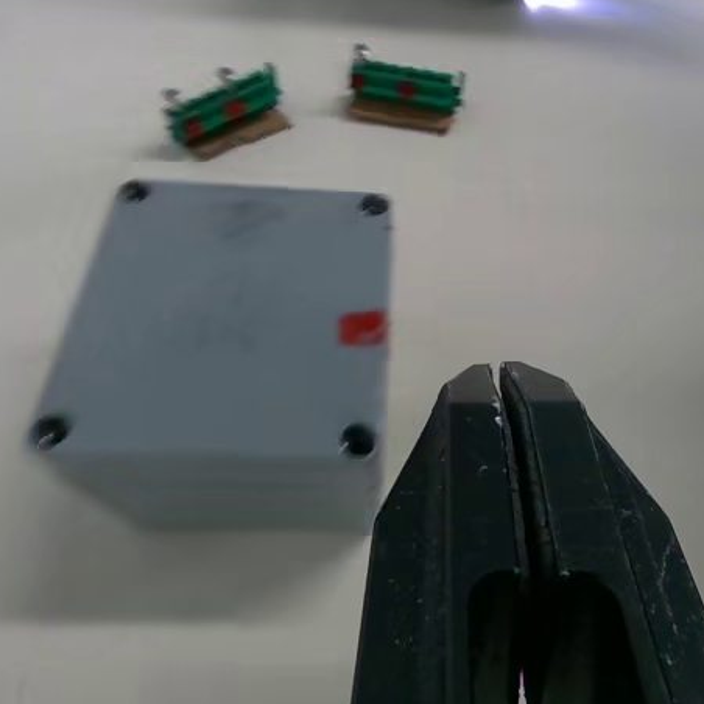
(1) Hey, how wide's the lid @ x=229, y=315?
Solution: Approximately 6.9 centimetres.
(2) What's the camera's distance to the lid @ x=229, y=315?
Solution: Approximately 13.9 centimetres.
